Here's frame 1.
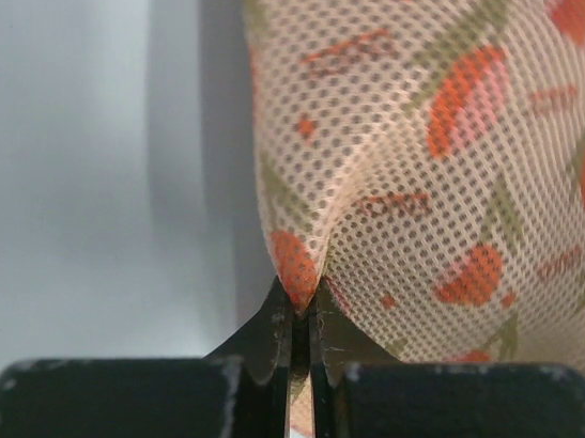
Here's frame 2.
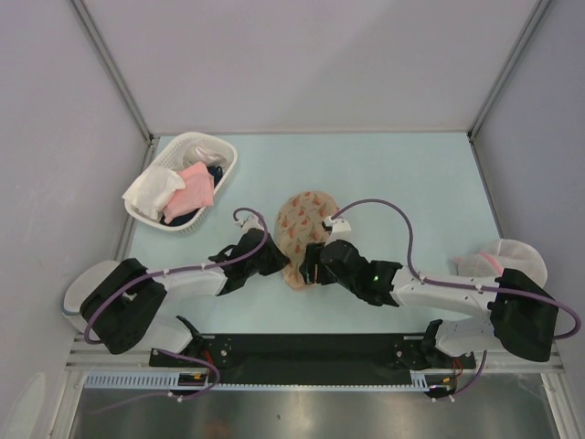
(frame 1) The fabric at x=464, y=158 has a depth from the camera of five inches.
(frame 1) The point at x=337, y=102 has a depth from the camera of four inches.
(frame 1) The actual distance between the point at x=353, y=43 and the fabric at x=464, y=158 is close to two inches.
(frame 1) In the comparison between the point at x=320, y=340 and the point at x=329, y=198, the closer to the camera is the point at x=320, y=340.
